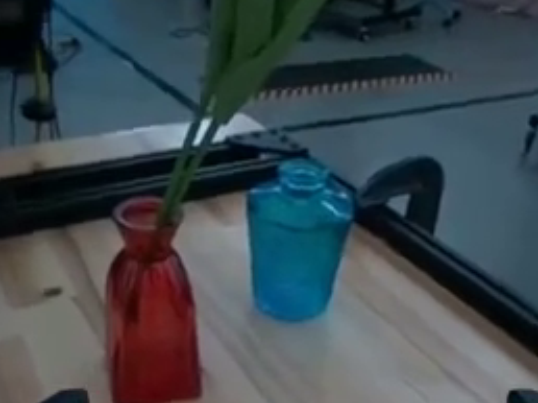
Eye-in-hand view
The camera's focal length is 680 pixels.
Prompt: Before I go further, how long is the blue vase at column 301, row 205, in inches?
Response: 4.1in

Prompt: Depth comparison between the blue vase at column 301, row 205 and the red vase at column 153, row 310: which is farther?
Response: the blue vase

Prompt: How wide is the blue vase at column 301, row 205, so I know how far to open the claw, in inches?
Response: 2.4in

